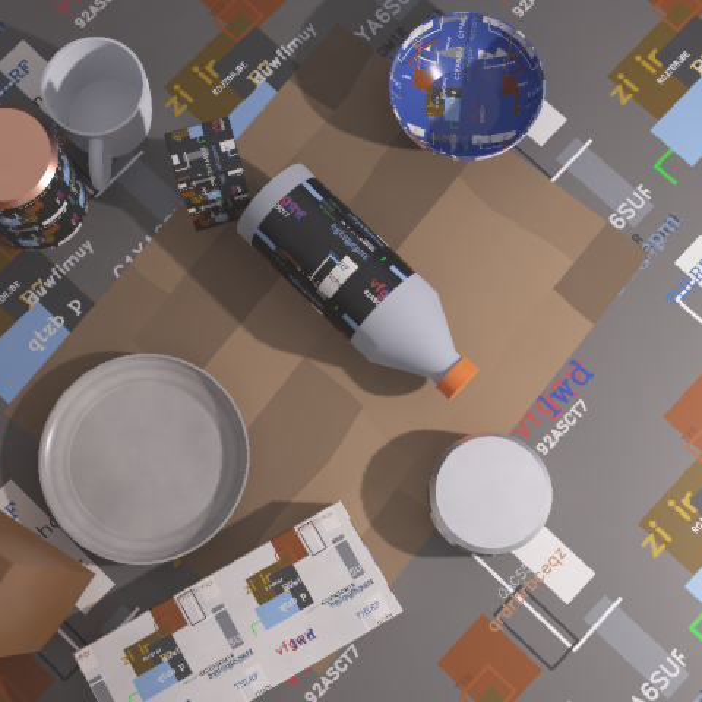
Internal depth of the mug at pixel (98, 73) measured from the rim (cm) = 6 cm
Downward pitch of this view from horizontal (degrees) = 79°
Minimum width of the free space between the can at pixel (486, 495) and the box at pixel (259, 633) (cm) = 5 cm
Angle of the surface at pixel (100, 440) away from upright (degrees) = 90°
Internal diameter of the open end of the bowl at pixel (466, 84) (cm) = 11 cm
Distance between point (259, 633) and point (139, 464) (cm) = 15 cm
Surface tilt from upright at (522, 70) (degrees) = 33°
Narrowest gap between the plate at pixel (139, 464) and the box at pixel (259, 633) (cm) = 2 cm
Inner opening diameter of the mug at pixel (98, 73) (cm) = 7 cm
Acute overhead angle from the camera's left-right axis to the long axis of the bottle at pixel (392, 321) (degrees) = 45°
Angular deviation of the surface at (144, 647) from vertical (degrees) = 90°
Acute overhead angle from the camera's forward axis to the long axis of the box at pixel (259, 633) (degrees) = 58°
